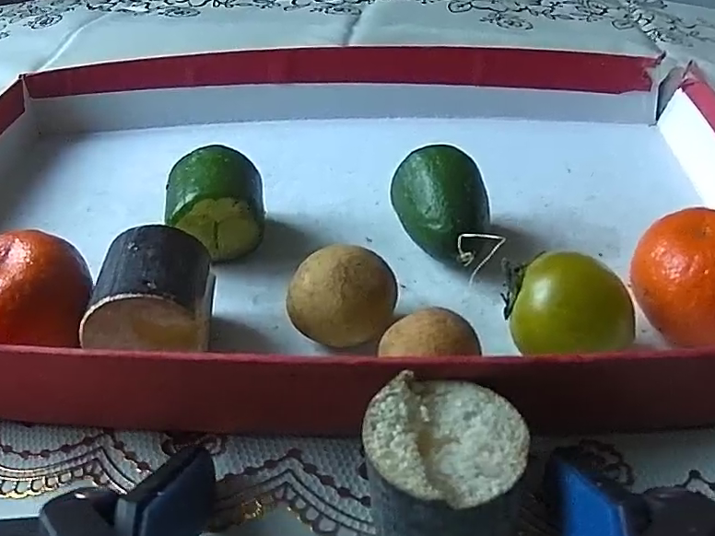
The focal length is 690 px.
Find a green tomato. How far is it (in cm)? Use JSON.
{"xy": [568, 302], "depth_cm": 17.6}
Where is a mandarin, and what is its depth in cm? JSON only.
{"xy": [701, 273], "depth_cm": 18.0}
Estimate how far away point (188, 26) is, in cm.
43.0
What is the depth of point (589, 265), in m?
0.18
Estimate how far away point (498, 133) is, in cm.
30.2
